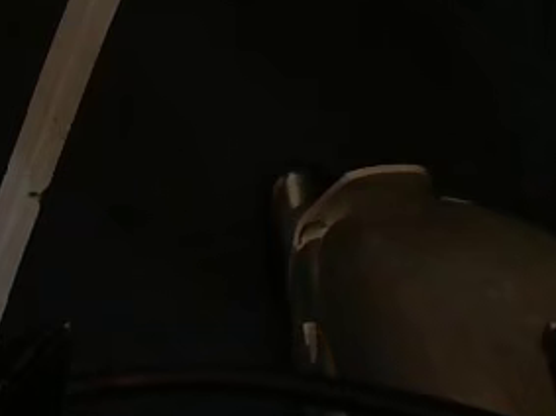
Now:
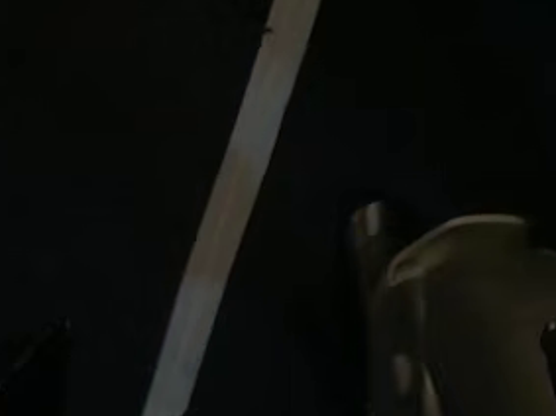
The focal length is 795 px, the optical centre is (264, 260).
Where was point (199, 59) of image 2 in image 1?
out of view
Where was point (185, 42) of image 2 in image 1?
out of view
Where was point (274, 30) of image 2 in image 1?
out of view
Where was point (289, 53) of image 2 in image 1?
out of view
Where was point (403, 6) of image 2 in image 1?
out of view
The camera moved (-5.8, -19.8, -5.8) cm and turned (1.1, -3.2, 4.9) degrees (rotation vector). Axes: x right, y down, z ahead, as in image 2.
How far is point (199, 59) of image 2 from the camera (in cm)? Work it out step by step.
In image 1: out of view, so can't triangulate
Estimated depth ≈ 60.8 cm
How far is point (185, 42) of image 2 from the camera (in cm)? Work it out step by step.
In image 1: out of view, so can't triangulate
Estimated depth ≈ 60.6 cm
